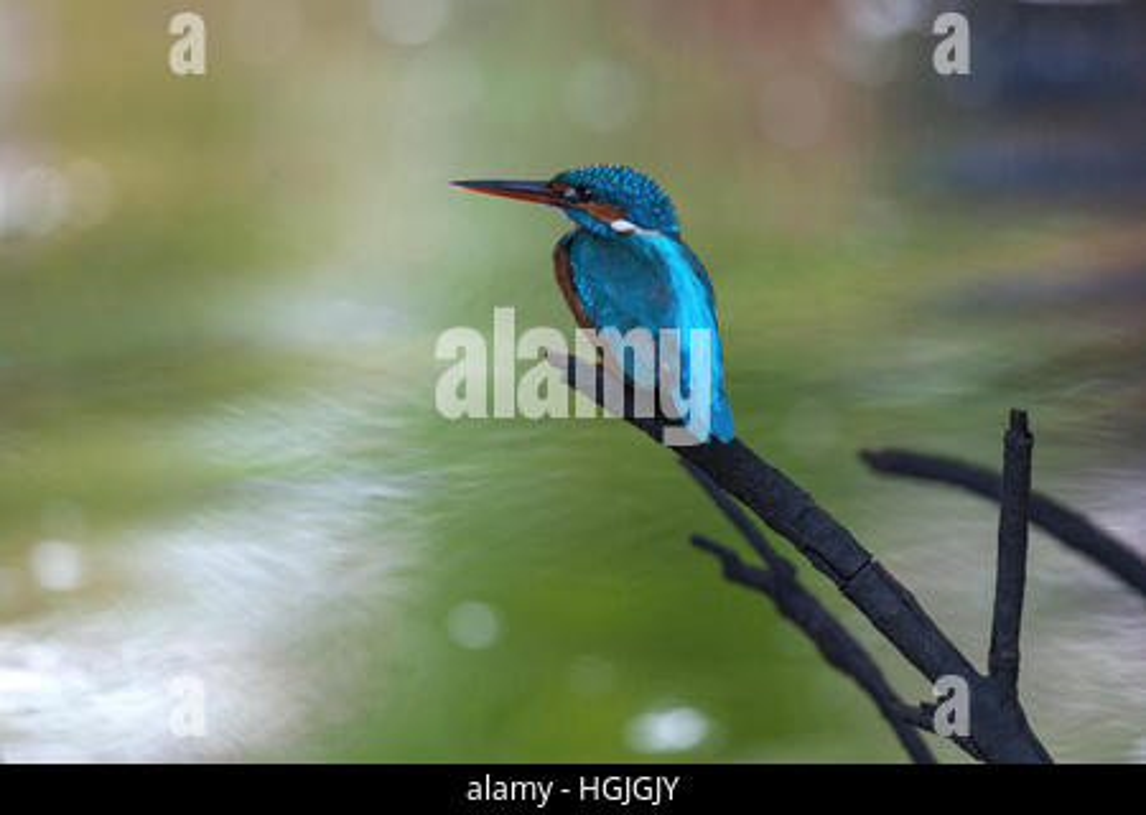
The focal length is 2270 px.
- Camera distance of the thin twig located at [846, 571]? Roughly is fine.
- Close to 701 millimeters.
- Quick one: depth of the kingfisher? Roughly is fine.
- Looks like 795 millimeters.
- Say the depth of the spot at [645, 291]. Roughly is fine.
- About 793 millimeters from the camera.
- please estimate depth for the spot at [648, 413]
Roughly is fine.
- The depth is 729 millimeters.
